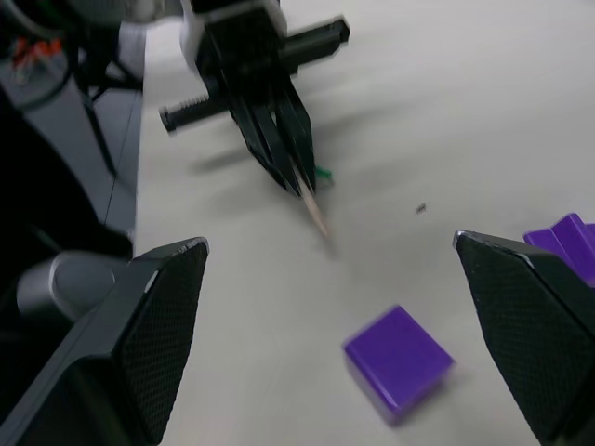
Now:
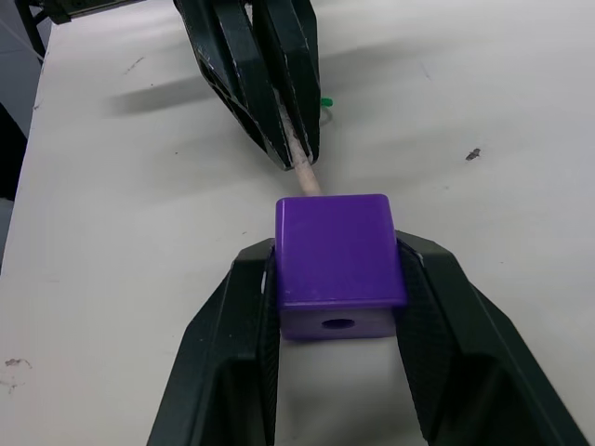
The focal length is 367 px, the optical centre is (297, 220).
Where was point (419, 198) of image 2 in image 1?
[380, 237]
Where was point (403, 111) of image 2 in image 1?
[373, 180]
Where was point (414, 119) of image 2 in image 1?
[380, 184]
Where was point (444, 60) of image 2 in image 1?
[405, 140]
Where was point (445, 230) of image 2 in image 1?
[395, 257]
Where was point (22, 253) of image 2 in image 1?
hidden
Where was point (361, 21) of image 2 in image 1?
[348, 114]
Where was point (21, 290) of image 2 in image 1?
hidden
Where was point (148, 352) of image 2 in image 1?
[218, 335]
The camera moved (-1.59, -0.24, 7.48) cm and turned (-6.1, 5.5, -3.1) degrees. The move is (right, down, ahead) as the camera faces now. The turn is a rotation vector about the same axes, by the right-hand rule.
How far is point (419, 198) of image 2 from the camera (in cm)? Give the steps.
Same point in image 1: (380, 237)
Lens distortion: small
Corrected for the turn = (380, 237) rotated by (6.1, -5.5, 3.1) degrees = (344, 201)
Disparity in x = 344 - 419 = -75 px
Pixels from centre = 344 - 297 = 47 px
Depth = (focal length * move right - pixels from centre * move ahead) / disparity = (367 * (-1.59) - 47 * 7.48) / (-75) = (-583.53 - 351.56) / (-75) = -935.09 / (-75) = 12.5 cm
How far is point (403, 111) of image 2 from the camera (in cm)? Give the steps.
Same point in image 1: (373, 180)
Lens distortion: small
Corrected for the turn = (373, 180) rotated by (6.1, -5.5, 3.1) degrees = (341, 144)
Disparity in x = 341 - 403 = -62 px
Pixels from centre = 341 - 297 = 44 px
Depth = (focal length * move right - pixels from centre * move ahead) / disparity = (367 * (-1.59) - 44 * 7.48) / (-62) = (-583.53 - 329.12) / (-62) = -912.65 / (-62) = 14.7 cm
